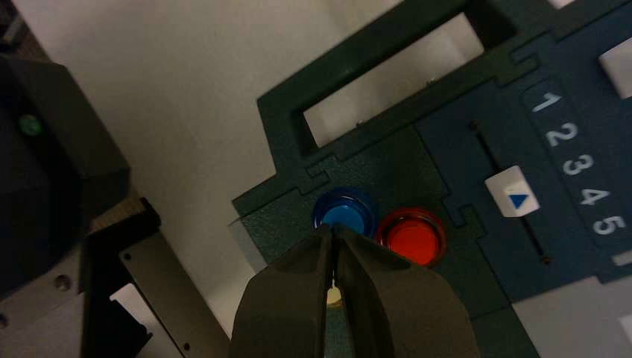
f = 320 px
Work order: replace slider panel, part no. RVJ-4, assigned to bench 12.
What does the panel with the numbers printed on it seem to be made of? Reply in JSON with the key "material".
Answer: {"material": "plastic"}
Guess how far the blue button at pixel (344, 212) is from the lens. Round it. Don't use digits.
Answer: Fifteen centimetres
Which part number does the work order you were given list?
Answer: RVJ-4
Say the depth of the red-orange button at pixel (412, 234). Round it. Don't use digits.
Answer: Fifteen centimetres
Please give distance of the blue button at pixel (344, 212) from the red-orange button at pixel (412, 234). Round it. Don't use digits.
Answer: Three centimetres
If you measured from the camera, would the spot at pixel (197, 245) or the spot at pixel (513, 191) be closer?
Answer: The spot at pixel (513, 191)
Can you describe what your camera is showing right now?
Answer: A dark task board with a blue button, a red button and a slider beside the numbers 1 to 5 lies on a pale surface, with dark gripper fingers reaching over it.
